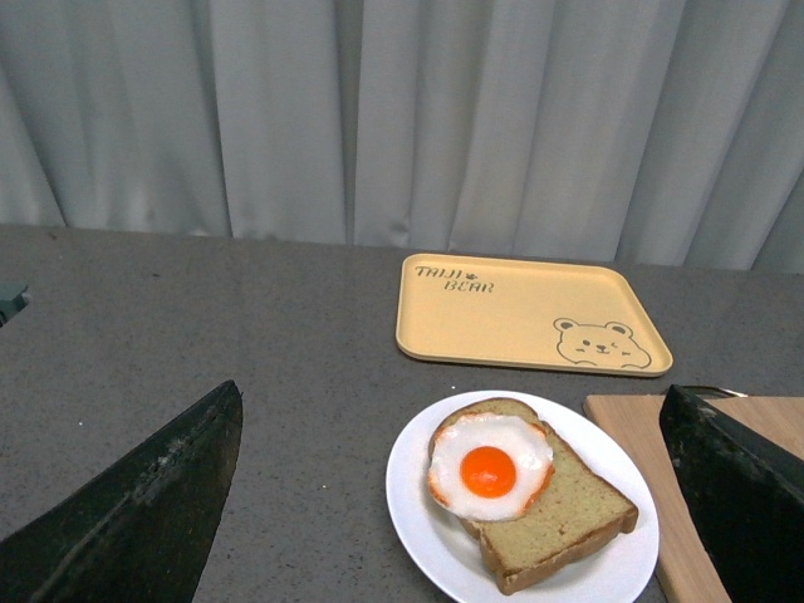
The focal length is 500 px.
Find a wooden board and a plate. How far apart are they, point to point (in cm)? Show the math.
Wooden board: pixel (626, 417), depth ≈ 47.2 cm
Plate: pixel (612, 574), depth ≈ 33.5 cm
Offset in the image plane ≈ 10.4 cm
Depth offset = 47.2 - 33.5 = 13.7 cm
Total distance = √(offset in the image plane² + depth offset²) = √(10.4² + 13.7²) = 17.2 cm
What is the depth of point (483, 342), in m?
0.576
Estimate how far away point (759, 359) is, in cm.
57.6
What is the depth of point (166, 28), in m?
0.596
